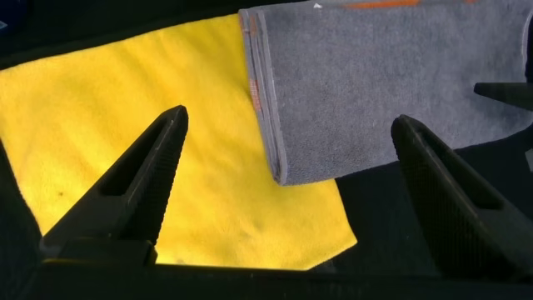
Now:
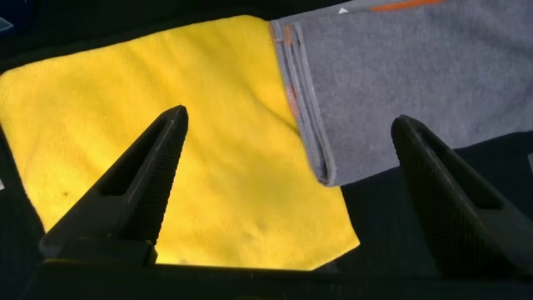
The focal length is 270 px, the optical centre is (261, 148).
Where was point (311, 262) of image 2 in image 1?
[308, 260]
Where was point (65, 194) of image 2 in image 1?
[60, 194]
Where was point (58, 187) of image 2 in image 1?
[53, 188]
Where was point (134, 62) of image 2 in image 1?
[129, 61]
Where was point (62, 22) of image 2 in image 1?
[55, 21]
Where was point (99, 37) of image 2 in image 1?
[93, 36]
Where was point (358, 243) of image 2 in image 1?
[355, 242]
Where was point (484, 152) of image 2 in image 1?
[480, 150]
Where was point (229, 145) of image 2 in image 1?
[225, 144]
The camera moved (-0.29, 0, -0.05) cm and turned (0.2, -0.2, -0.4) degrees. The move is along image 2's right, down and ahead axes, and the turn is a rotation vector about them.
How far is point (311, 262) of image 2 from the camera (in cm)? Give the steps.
In image 1: (308, 260)
Lens distortion: small
Without the rotation = (308, 260) rotated by (-0.2, 0.2, 0.4) degrees = (308, 262)
Disparity in x = 308 - 311 = -3 px, too small to triangulate
Depth by eye ≈ 28.0 cm
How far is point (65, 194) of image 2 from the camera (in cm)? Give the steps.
In image 1: (60, 194)
Lens distortion: small
Without the rotation = (60, 194) rotated by (-0.2, 0.2, 0.4) degrees = (61, 193)
Disparity in x = 61 - 65 = -4 px, too small to triangulate
Depth by eye ≈ 23.5 cm
